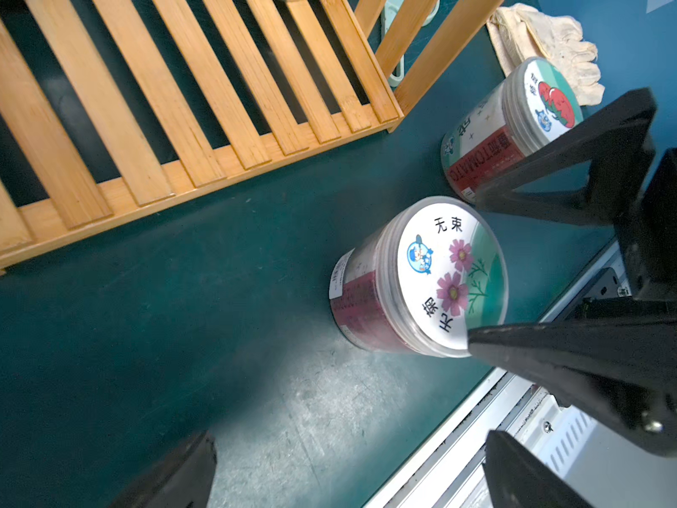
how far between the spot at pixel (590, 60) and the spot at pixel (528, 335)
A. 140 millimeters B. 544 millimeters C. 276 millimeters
B
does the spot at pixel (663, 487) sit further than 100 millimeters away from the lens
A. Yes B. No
A
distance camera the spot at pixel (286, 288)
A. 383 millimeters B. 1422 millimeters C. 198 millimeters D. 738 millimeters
C
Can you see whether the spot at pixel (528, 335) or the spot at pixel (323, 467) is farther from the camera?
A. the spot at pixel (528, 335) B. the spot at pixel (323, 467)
B
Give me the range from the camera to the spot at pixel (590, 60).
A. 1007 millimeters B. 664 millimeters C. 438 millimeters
C
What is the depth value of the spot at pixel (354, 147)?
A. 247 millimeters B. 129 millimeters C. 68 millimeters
A
